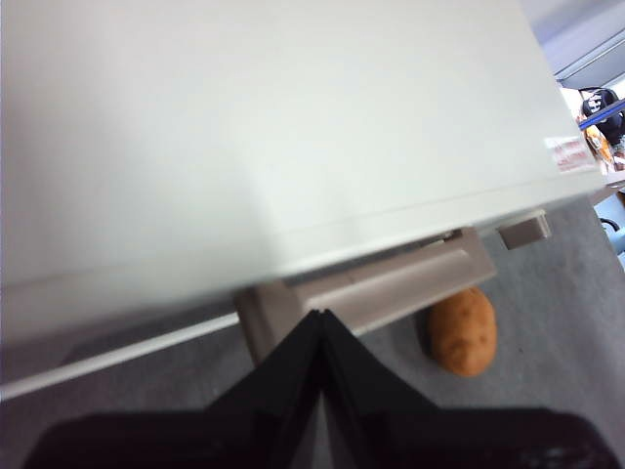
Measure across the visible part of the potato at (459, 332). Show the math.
True span ≈ 6.1 cm
Opposite edges: (430, 336), (496, 329)
Span in the image = √((496 - 430)² + (336 - 329)²) = 66 px
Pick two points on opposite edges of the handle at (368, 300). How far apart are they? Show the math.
True span ≈ 2.3 cm
Opposite edges: (358, 266), (376, 326)
Span in the image = √((376 - 358)² + (326 - 266)²) = 63 px
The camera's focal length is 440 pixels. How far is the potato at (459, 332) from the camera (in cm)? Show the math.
Distance = focal length × true span / span in the image = 440 × 6.1 / 66 = 40.7 cm
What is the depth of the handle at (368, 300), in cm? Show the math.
Distance = focal length × true span / span in the image = 440 × 2.3 / 63 = 16.1 cm
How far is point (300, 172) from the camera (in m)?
0.15
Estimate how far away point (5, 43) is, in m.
0.11
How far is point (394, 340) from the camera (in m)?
0.42
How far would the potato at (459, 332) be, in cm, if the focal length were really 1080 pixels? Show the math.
Distance = focal length × true span / span in the image = 1080 × 6.1 / 66 = 99.8 cm
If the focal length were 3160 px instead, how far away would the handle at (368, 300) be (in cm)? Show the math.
Distance = focal length × true span / span in the image = 3160 × 2.3 / 63 = 115.4 cm
